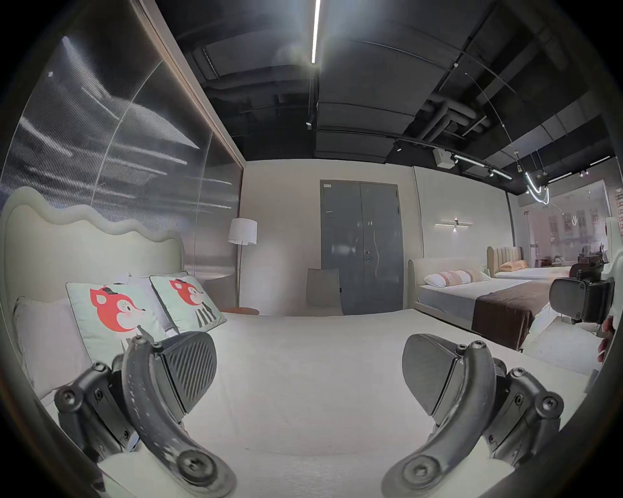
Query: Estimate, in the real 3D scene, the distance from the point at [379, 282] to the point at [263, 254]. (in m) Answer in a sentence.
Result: The segment joining the point at [379, 282] and the point at [263, 254] has a length of 1.964 m.
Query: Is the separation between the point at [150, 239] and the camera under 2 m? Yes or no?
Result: yes
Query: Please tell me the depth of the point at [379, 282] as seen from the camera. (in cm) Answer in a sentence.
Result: In this image, the depth of the point at [379, 282] is roughly 293.4 cm.
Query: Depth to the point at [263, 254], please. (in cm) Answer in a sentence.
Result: Measured from the camera, the point at [263, 254] is 289.0 cm away.
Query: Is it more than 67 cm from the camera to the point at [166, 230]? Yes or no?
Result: yes
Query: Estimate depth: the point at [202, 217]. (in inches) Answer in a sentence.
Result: The point at [202, 217] appears at a camera distance of 71.9 in.
